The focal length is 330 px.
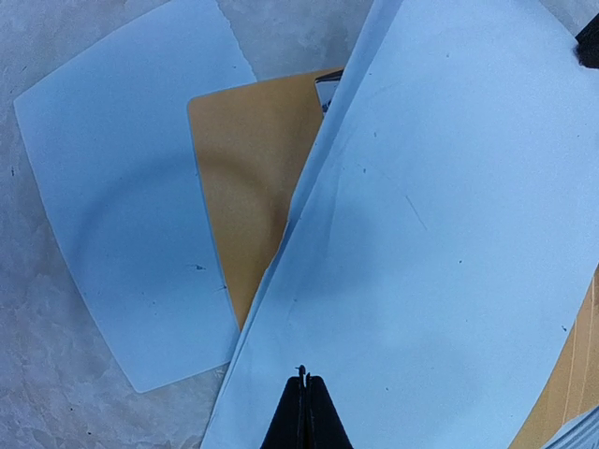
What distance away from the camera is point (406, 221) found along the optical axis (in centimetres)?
16.2

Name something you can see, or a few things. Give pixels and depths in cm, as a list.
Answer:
- folder (244,159): 16.6 cm
- files (440,235): 16.4 cm

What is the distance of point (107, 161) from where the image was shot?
0.532 feet

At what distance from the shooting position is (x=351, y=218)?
0.161m

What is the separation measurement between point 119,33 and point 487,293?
10.72 inches

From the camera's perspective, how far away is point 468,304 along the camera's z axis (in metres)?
0.175

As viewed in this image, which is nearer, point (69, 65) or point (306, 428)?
point (306, 428)

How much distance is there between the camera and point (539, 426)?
189 mm

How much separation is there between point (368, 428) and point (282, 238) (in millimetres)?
133

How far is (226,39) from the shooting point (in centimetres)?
16.2

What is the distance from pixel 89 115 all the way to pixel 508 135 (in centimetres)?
24.5

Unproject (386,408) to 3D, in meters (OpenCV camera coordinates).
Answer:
(0.053, 0.113, 0.178)

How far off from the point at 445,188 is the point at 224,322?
138 mm

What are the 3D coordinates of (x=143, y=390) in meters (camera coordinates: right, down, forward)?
(-0.098, 0.103, 0.173)

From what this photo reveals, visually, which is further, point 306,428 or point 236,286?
point 236,286

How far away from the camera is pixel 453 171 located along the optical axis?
0.160 m

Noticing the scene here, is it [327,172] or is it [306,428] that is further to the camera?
[327,172]

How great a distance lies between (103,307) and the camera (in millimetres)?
168
